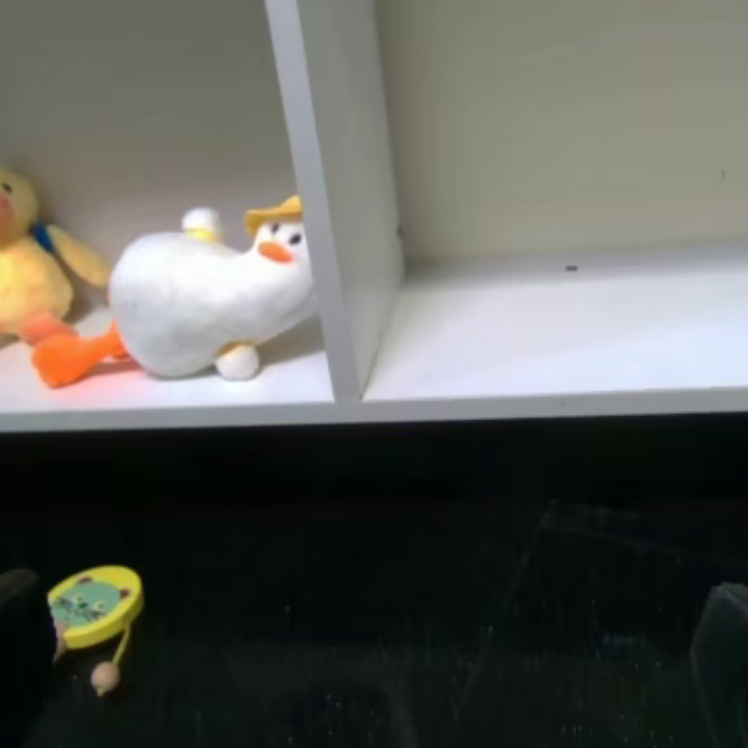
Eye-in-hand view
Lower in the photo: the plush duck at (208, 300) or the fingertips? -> the fingertips
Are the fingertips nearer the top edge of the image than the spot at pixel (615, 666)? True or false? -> true
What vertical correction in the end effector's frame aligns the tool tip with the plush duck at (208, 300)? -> down 0.055 m
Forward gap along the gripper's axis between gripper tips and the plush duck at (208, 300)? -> 0.252 m
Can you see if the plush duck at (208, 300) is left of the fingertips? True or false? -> true
